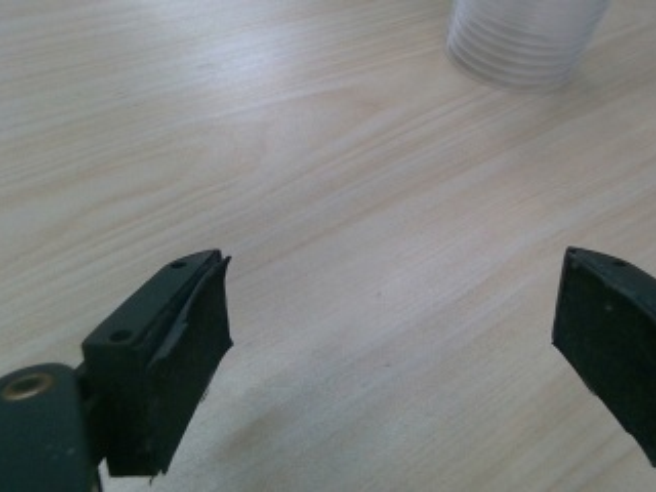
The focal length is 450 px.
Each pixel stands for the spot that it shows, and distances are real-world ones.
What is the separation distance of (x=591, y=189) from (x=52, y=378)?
19.8 centimetres

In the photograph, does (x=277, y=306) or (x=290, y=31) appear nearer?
(x=277, y=306)

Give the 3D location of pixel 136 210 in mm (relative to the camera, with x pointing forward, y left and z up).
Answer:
(167, 70, 13)

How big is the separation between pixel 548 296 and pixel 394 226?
0.060 m

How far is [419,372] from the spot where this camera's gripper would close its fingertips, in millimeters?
42

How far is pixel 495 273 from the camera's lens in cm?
15.9

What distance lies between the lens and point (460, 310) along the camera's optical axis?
0.491ft

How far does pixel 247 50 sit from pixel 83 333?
6.10 inches

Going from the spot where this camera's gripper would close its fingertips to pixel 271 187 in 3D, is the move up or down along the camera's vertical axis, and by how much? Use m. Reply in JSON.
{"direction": "up", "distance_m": 0.030}

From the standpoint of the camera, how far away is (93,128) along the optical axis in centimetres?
18.9

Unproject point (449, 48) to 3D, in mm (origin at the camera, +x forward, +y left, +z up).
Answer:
(225, -63, 102)

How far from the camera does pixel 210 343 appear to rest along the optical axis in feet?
0.294

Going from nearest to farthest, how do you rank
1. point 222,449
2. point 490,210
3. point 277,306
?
point 222,449 < point 277,306 < point 490,210

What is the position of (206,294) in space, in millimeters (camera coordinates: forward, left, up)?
(87, 23, -9)

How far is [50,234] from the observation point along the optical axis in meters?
0.160

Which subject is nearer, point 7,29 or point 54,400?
point 54,400

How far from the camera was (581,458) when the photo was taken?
0.125 metres

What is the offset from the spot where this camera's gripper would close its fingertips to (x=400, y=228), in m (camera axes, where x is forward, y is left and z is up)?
(0.055, -0.013, 0.014)

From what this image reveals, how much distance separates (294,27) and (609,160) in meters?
0.171

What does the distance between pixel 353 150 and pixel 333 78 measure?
4.9 centimetres

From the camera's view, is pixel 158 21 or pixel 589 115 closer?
pixel 589 115

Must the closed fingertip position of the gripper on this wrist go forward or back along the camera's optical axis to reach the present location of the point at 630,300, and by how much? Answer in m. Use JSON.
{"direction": "back", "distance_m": 0.040}

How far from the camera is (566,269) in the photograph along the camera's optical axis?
92 millimetres

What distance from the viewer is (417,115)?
20.4 centimetres

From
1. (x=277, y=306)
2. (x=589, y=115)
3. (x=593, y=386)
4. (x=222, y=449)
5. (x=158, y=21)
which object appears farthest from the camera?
(x=158, y=21)

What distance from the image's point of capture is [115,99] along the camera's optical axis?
199 millimetres

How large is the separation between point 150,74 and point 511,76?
17.2 centimetres
